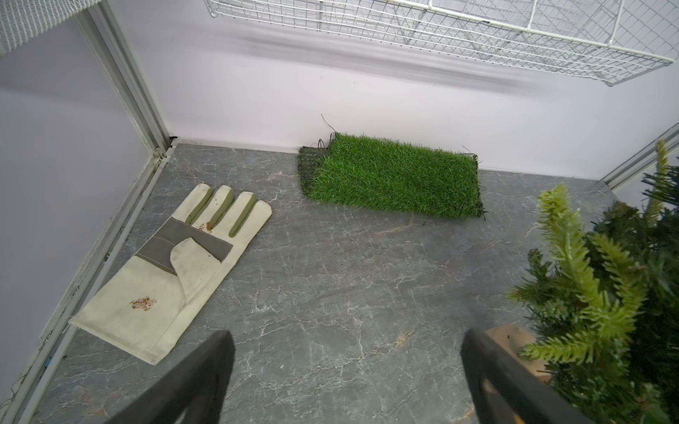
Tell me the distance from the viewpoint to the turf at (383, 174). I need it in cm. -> 48.4 cm
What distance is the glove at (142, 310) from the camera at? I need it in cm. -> 31.1 cm
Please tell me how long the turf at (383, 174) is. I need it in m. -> 0.379 m
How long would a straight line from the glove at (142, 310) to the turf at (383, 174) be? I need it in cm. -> 42.9 cm
